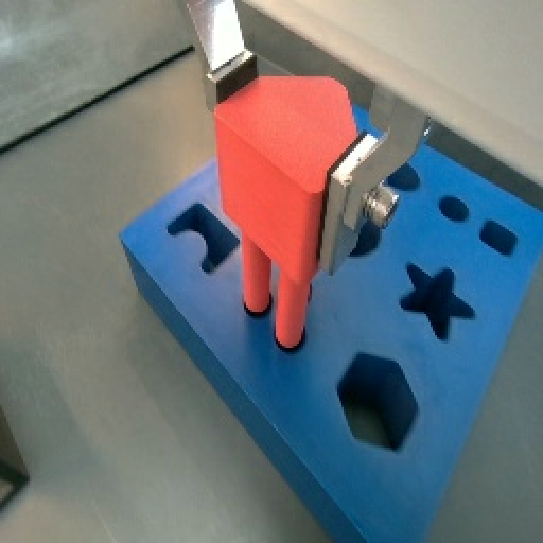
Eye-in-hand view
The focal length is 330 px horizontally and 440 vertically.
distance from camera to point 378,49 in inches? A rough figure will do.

roughly 3 inches

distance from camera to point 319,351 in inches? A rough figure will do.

roughly 8 inches

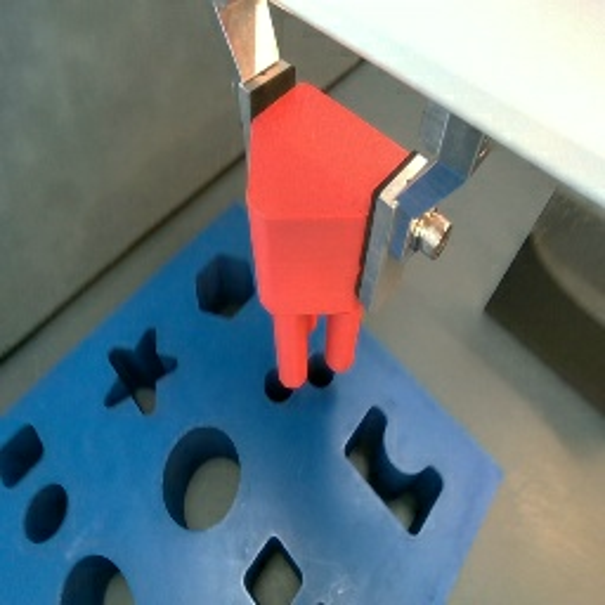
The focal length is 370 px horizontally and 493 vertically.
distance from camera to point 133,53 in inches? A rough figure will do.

roughly 12 inches

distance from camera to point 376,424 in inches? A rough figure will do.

roughly 9 inches

